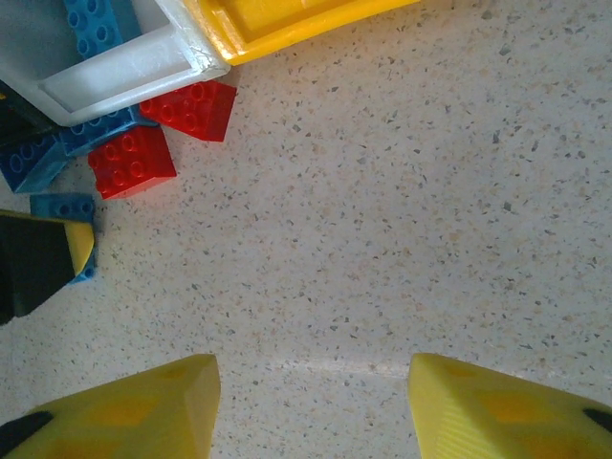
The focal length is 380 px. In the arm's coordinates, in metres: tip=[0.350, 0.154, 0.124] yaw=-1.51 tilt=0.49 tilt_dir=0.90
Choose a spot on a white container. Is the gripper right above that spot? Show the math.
White container: at (173, 56)
Going straight down, the gripper lands at: (391, 269)
Gap right in the picture ≈ -0.097 m
Gap up in the picture ≈ 0.107 m
Picture right, in the arm's axes = (cos(yaw), sin(yaw)) = (cos(-1.51), sin(-1.51)) = (0.061, -0.998)
Picture up, in the arm's axes = (-sin(yaw), cos(yaw)) = (0.998, 0.061)
Move = gap right × picture right + gap up × picture up = -0.097 × (0.061, -0.998) + 0.107 × (0.998, 0.061) = (0.101, 0.103) m
Goal = tip + move = (0.350, 0.154) + (0.101, 0.103) = (0.451, 0.257) m
Length of the move = √(0.101² + 0.103²) = 0.144 m
Lined up (within 0.02 m)? 0.144 ≥ 0.02, so no
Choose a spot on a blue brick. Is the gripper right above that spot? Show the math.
Blue brick: at (81, 139)
Going straight down, the gripper lands at: (391, 269)
Gap right in the picture ≈ -0.190 m
Gap up in the picture ≈ 0.076 m
Picture right, in the arm's axes = (cos(yaw), sin(yaw)) = (cos(-1.51), sin(-1.51)) = (0.061, -0.998)
Picture up, in the arm's axes = (-sin(yaw), cos(yaw)) = (0.998, 0.061)
Move = gap right × picture right + gap up × picture up = -0.190 × (0.061, -0.998) + 0.076 × (0.998, 0.061) = (0.064, 0.194) m
Goal = tip + move = (0.350, 0.154) + (0.064, 0.194) = (0.414, 0.348) m
Length of the move = √(0.064² + 0.194²) = 0.204 m
Lined up (within 0.02 m)? 0.204 ≥ 0.02, so no
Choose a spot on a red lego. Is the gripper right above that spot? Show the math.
Red lego: at (132, 163)
Going straight down, the gripper lands at: (391, 269)
Gap right in the picture ≈ -0.150 m
Gap up in the picture ≈ 0.059 m
Picture right, in the arm's axes = (cos(yaw), sin(yaw)) = (cos(-1.51), sin(-1.51)) = (0.061, -0.998)
Picture up, in the arm's axes = (-sin(yaw), cos(yaw)) = (0.998, 0.061)
Move = gap right × picture right + gap up × picture up = -0.150 × (0.061, -0.998) + 0.059 × (0.998, 0.061) = (0.050, 0.153) m
Goal = tip + move = (0.350, 0.154) + (0.050, 0.153) = (0.400, 0.307) m
Length of the move = √(0.050² + 0.153²) = 0.161 m
Lined up (within 0.02 m)? 0.161 ≥ 0.02, so no
